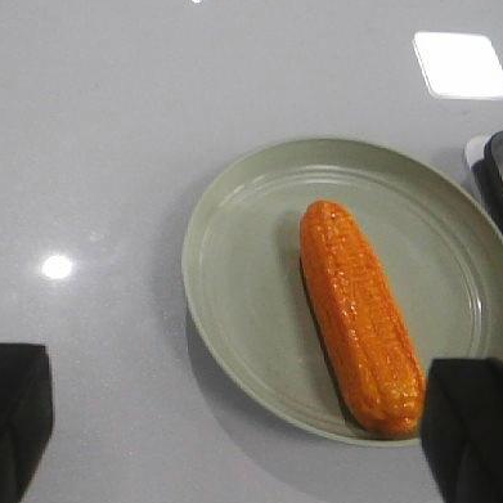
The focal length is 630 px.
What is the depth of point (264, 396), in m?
0.313
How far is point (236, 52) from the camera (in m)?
0.472
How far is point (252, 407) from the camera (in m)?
0.329
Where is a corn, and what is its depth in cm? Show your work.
Pixel: (365, 338)
Edges: (317, 202), (401, 436)
Size in pixels = √((401 − 317)² + (436 − 202)²) = 249 px
Actual size ≈ 13.3 cm
Distance = focal length × actual size ÷ size in pixels = 630 × 13.3 ÷ 249 = 33.7 cm
